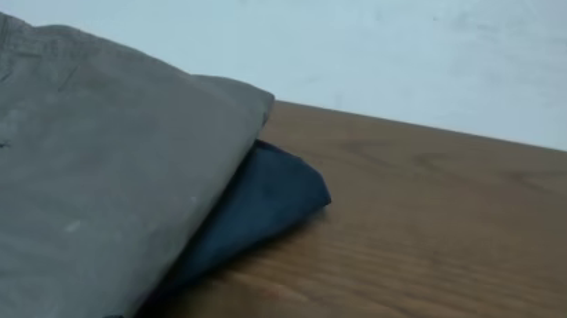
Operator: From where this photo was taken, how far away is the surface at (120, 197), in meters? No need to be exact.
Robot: ~0.23 meters
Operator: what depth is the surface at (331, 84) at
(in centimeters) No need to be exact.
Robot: ~60 centimeters
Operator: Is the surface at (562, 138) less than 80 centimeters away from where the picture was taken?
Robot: yep
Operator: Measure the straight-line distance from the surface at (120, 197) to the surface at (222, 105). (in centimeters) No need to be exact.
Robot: ~13 centimeters
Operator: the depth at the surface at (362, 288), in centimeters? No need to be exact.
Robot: ~33 centimeters
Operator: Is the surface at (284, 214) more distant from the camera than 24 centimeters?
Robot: yep
